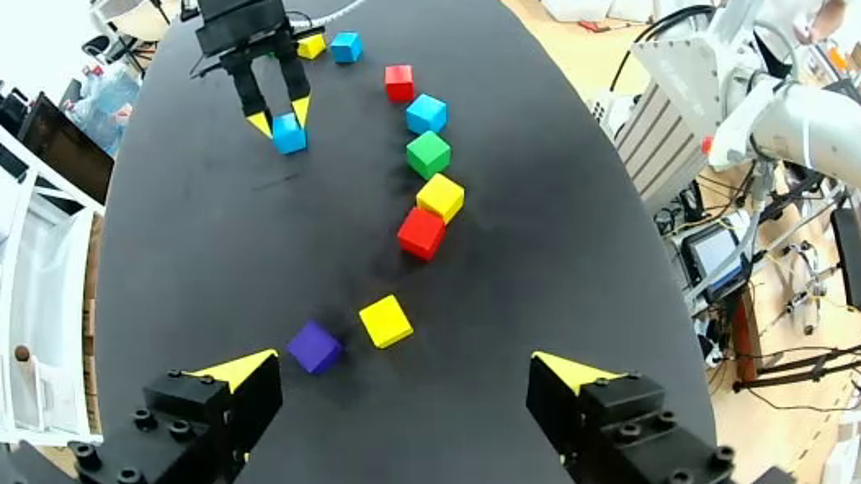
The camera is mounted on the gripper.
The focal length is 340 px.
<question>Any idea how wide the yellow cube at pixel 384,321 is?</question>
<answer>3.3 cm</answer>
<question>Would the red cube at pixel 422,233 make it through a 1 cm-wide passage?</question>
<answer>no</answer>
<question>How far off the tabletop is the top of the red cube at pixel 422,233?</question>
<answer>2.8 cm</answer>
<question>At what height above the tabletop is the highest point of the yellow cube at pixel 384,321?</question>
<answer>2.9 cm</answer>
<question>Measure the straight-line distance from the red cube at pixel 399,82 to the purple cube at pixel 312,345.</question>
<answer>28.0 cm</answer>
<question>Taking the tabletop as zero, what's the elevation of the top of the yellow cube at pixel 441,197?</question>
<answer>2.9 cm</answer>
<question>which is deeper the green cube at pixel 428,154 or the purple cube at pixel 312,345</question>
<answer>the green cube</answer>
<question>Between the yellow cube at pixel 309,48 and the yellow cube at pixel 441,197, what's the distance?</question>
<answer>30.2 cm</answer>
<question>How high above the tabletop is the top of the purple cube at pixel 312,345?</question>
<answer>2.8 cm</answer>
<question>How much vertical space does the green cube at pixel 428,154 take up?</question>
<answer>2.9 cm</answer>
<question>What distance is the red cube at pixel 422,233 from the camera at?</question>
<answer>28.2 cm</answer>
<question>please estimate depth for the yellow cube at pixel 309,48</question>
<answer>41.5 cm</answer>
